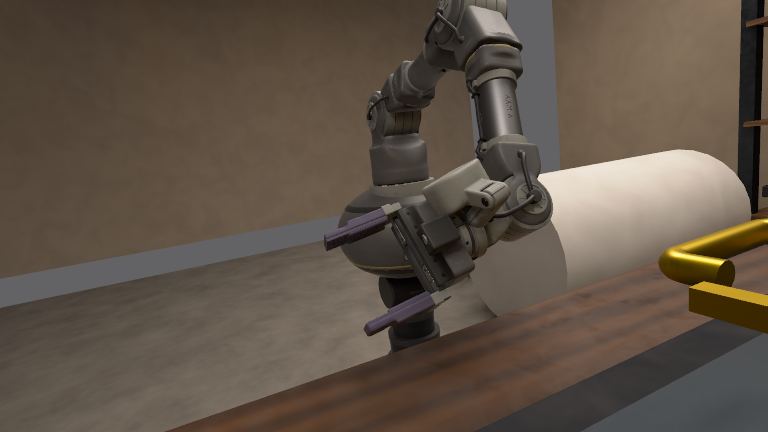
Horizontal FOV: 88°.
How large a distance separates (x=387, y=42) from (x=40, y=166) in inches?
224.88

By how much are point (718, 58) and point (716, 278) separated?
18.150ft

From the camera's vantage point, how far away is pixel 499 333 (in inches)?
18.21

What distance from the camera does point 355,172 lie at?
7376 mm

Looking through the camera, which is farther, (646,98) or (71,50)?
(71,50)

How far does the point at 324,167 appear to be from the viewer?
7130 millimetres

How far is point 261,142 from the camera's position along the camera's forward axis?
665.4 centimetres

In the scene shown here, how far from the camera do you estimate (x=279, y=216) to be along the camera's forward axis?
22.628 feet

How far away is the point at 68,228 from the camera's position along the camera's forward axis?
224.81 inches

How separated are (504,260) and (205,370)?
1.791 meters

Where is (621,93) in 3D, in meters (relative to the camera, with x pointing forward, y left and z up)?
(5.274, -3.122, 1.610)

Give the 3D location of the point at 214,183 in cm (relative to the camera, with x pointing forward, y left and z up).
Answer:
(642.7, 271.5, 52.1)

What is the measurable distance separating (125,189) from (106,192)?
0.793 ft

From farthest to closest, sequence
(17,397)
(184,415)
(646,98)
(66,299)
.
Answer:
(646,98) → (66,299) → (17,397) → (184,415)

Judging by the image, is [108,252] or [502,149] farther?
[108,252]

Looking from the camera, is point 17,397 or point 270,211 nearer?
point 17,397

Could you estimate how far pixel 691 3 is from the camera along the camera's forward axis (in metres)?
4.385

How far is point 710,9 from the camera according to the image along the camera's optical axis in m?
4.240

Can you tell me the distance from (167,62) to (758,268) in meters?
7.020

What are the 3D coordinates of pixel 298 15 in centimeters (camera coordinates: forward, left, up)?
(668.8, 142.5, 334.2)

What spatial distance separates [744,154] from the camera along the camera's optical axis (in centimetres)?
259.0

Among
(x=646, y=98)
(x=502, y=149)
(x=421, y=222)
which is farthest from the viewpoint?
(x=646, y=98)

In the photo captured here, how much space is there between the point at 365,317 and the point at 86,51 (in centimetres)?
577.7
